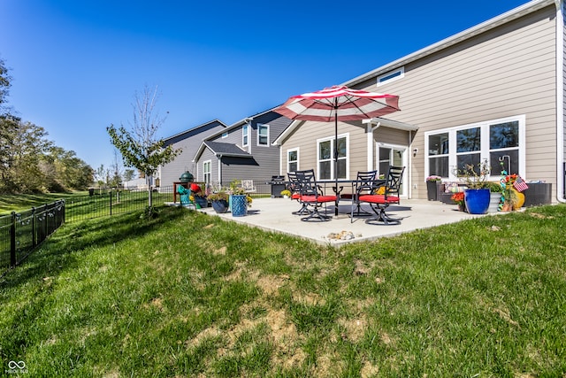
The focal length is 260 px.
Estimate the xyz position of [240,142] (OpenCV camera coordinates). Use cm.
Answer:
(-313, -336, 1883)

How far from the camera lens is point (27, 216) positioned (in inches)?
202

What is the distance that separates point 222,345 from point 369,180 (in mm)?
3636

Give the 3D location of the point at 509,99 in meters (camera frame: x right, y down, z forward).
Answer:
(6.27, -2.47, 7.12)

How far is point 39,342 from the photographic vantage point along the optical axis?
219cm

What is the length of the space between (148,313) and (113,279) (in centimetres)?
129

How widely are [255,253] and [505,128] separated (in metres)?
8.05

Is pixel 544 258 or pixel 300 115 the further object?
pixel 300 115

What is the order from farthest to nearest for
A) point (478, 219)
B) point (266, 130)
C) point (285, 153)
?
point (266, 130) > point (285, 153) > point (478, 219)

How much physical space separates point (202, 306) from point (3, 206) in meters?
19.5

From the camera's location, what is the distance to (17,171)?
20.4 meters

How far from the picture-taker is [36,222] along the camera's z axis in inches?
227

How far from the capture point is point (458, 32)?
26.7ft

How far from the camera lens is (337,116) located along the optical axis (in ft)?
19.0

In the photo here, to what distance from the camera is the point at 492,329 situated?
1.81 m

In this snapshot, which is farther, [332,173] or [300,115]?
[332,173]

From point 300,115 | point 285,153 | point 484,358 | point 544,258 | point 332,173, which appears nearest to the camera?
point 484,358

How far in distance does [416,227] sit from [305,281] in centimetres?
231

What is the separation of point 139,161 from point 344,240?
5.96 meters

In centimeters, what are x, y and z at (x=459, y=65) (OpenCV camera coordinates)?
(566, -394, 827)

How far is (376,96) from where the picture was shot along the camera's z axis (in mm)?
4516

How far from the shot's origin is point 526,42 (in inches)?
272

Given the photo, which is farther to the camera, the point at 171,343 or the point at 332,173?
the point at 332,173
